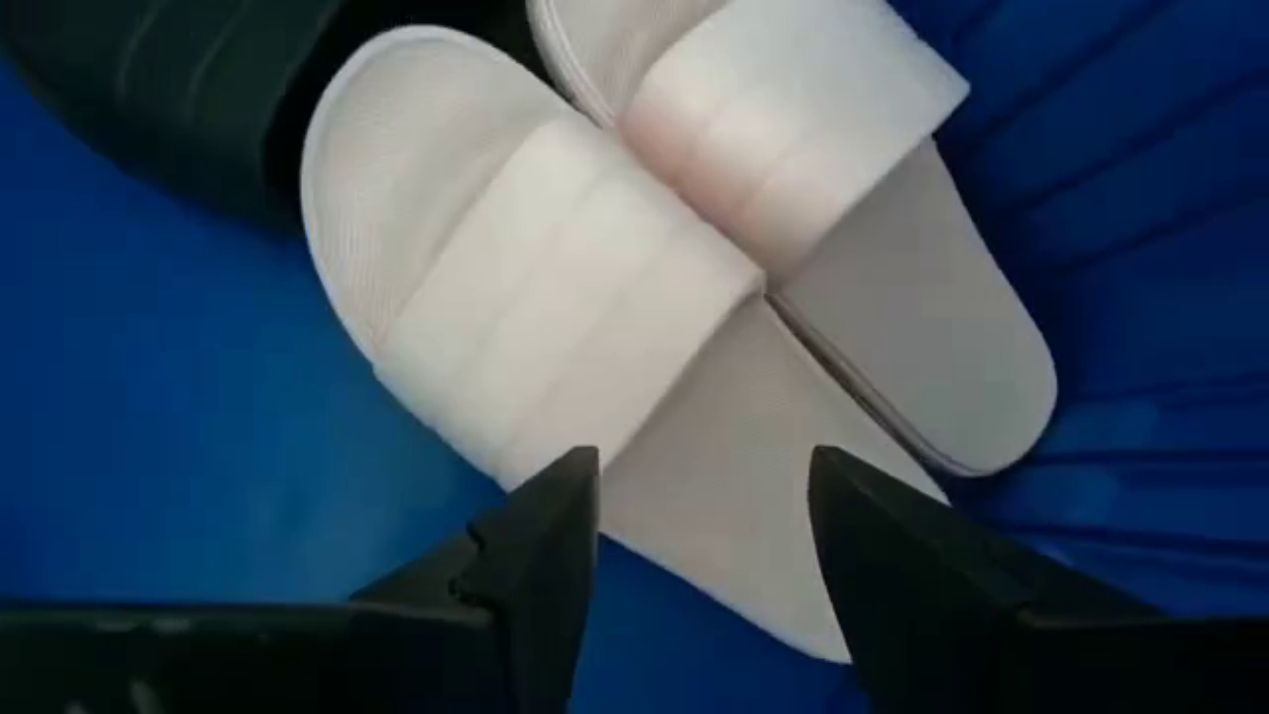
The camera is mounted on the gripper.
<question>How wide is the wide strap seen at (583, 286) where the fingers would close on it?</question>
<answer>It measures about 0.097 m.</answer>
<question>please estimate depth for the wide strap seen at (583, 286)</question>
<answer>Maybe 0.169 m.</answer>
